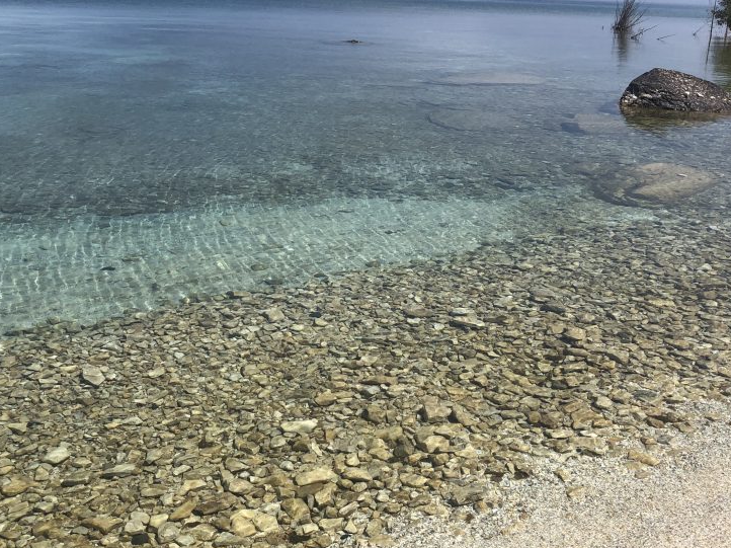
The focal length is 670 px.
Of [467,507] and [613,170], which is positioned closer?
[467,507]

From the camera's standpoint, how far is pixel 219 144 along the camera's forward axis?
49.8ft

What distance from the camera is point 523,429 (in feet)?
17.9

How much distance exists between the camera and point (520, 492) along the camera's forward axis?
4751 millimetres

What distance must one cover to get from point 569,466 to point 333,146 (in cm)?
1135

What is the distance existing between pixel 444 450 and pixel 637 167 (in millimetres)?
10191

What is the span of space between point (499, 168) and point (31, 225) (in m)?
8.74

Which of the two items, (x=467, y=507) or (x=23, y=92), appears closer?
(x=467, y=507)

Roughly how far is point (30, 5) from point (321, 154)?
239 ft

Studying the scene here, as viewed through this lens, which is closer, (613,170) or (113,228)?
(113,228)

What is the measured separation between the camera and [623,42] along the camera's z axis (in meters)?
49.6

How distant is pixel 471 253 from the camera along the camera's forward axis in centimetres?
931

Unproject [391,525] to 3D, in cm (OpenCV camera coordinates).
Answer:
(17, 167, 446)

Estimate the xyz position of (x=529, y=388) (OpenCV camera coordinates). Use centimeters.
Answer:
(148, 104, 605)

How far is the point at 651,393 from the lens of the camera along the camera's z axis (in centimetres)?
596

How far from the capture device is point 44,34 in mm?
38913

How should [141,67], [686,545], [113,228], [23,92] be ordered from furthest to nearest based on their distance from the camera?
[141,67] → [23,92] → [113,228] → [686,545]

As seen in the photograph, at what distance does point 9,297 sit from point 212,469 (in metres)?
4.34

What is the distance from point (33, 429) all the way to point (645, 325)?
601 cm

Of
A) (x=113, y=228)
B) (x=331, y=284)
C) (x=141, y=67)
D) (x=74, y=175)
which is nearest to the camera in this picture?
(x=331, y=284)

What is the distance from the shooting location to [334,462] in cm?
509

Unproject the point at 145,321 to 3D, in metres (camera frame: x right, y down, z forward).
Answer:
(-2.41, 0.52, 7.29)

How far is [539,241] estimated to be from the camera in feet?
31.9
